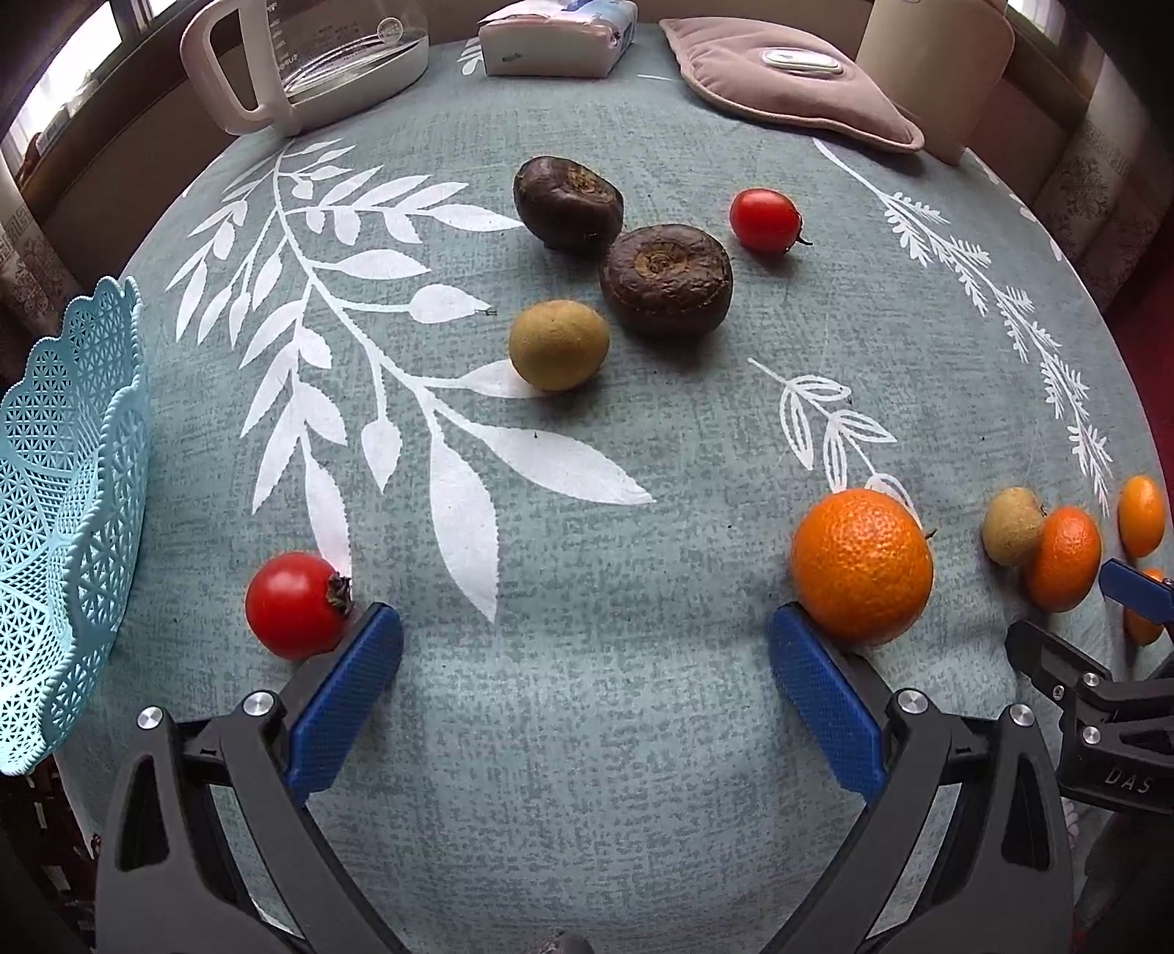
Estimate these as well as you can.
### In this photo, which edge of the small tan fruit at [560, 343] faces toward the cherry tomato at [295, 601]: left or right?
left

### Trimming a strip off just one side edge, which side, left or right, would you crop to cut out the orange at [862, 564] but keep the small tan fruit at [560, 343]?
right

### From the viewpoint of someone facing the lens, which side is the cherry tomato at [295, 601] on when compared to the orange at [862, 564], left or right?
right

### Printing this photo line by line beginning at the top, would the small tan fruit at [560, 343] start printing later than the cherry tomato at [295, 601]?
no

